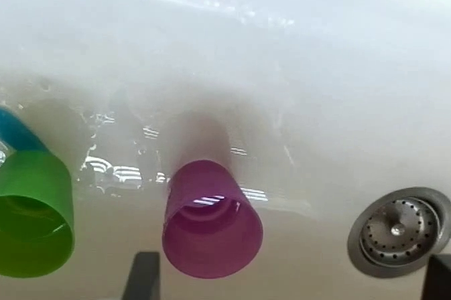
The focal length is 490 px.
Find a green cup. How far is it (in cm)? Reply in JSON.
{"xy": [19, 219], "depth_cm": 40.5}
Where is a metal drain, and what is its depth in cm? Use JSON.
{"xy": [403, 228], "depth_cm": 49.1}
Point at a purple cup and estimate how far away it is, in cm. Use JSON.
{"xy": [212, 223], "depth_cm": 41.9}
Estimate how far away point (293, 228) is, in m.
0.48
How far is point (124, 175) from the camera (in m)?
0.43
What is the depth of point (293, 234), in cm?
48.2
